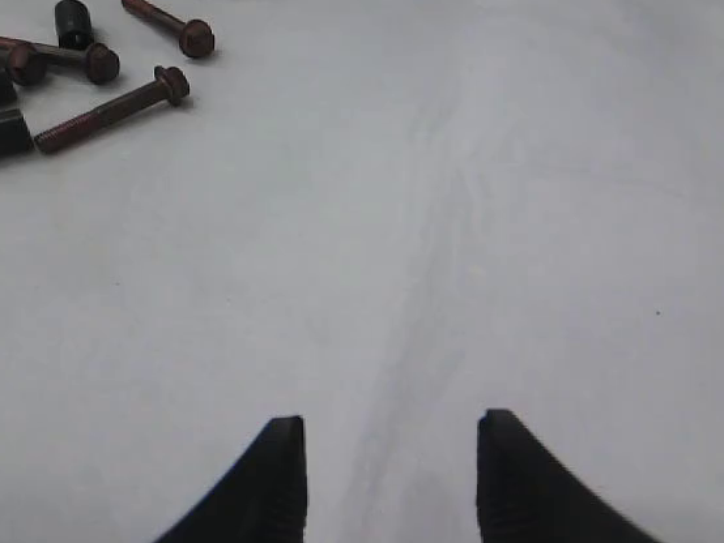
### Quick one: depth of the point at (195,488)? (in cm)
Roughly 20.7cm.

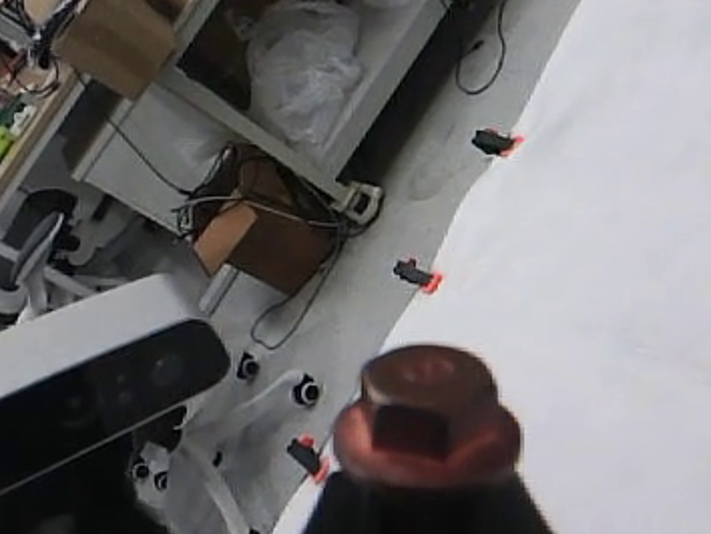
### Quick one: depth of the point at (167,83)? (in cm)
Roughly 224.2cm.

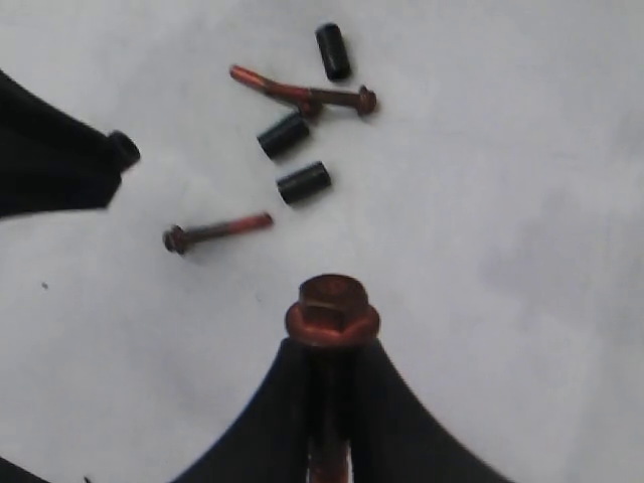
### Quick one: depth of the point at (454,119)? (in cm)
Roughly 33.7cm.

